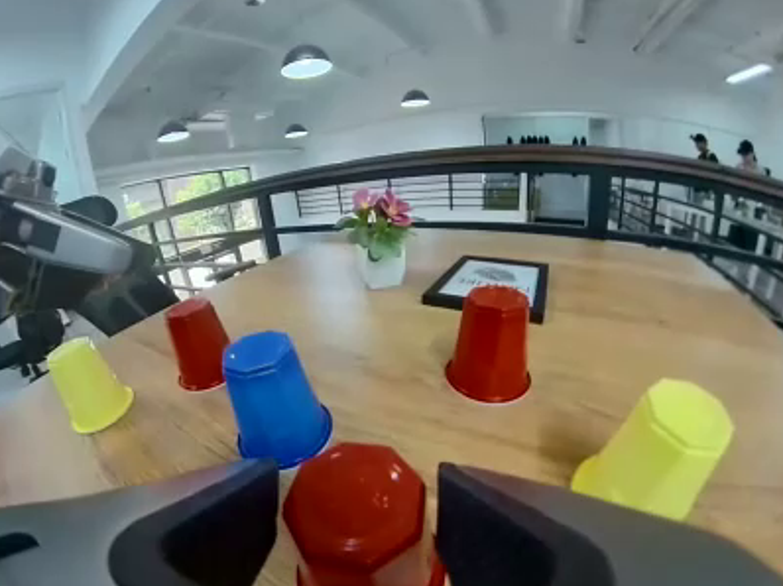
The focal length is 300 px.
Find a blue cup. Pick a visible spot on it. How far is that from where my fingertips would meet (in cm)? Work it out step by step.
Where the fingertips would meet: at (340, 461), depth: about 10.7 cm
Blue cup: at (274, 398), depth: about 17.5 cm
Forward = object depth - fingertip depth = 17.5 - 10.7 = 6.8 cm
Right of the fingertips: about -4.5 cm
Down from the fingertips: about -0.6 cm
Straight-line distance = sqrt(forward^2 + right^2 + down^2) = sqrt(6.8^2 + (-4.5)^2 + (-0.6)^2) = 8.2 cm
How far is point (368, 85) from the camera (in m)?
4.78
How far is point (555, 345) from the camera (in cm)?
27.5
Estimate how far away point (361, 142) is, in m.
5.66
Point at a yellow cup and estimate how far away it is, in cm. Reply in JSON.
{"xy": [89, 380], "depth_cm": 22.1}
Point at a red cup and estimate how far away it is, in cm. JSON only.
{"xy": [366, 535], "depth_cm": 7.6}
